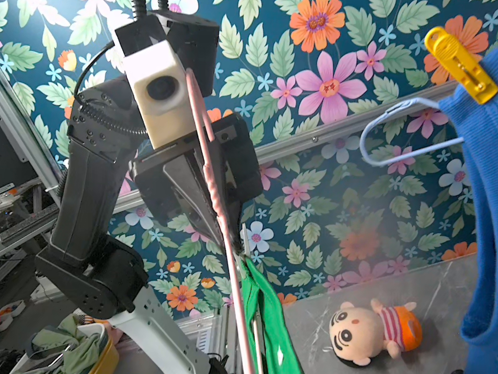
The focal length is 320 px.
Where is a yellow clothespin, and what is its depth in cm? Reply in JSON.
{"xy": [444, 45], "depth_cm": 19.2}
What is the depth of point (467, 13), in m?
0.589
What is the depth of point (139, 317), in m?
0.489
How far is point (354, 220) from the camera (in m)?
0.793
